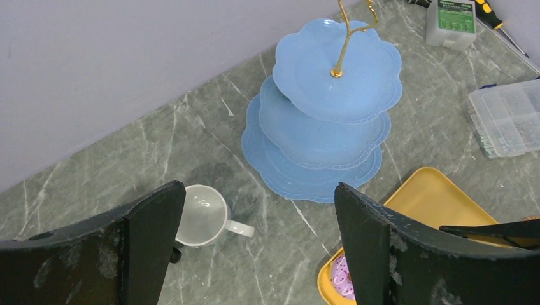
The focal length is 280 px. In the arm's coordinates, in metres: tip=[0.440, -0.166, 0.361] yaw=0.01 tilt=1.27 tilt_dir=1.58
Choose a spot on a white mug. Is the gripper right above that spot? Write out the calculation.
White mug: at (205, 220)
Where the gripper would land: (263, 240)
Offset right in the picture ≈ -0.096 m
Offset up in the picture ≈ 0.026 m
Picture right, in the arm's axes = (cos(yaw), sin(yaw)) = (cos(0.01), sin(0.01)) = (1.000, 0.010)
Picture up, in the arm's axes = (-sin(yaw), cos(yaw)) = (-0.010, 1.000)
Move = offset right × picture right + offset up × picture up = -0.096 × (1.000, 0.010) + 0.026 × (-0.010, 1.000) = (-0.096, 0.025) m
New position = tip + move = (0.440, -0.166) + (-0.096, 0.025) = (0.344, -0.141) m
Distance to move = √((-0.096)² + 0.025²) = 0.099 m
Lined up (within 0.02 m)? 0.099 ≥ 0.02, so no
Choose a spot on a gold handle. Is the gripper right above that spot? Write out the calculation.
Gold handle: at (336, 72)
Where the gripper would land: (263, 240)
Offset right in the picture ≈ 0.088 m
Offset up in the picture ≈ 0.180 m
Picture right, in the arm's axes = (cos(yaw), sin(yaw)) = (cos(0.01), sin(0.01)) = (1.000, 0.010)
Picture up, in the arm's axes = (-sin(yaw), cos(yaw)) = (-0.010, 1.000)
Move = offset right × picture right + offset up × picture up = 0.088 × (1.000, 0.010) + 0.180 × (-0.010, 1.000) = (0.086, 0.181) m
New position = tip + move = (0.440, -0.166) + (0.086, 0.181) = (0.526, 0.015) m
Distance to move = √(0.086² + 0.181²) = 0.200 m
Lined up (within 0.02 m)? 0.200 ≥ 0.02, so no
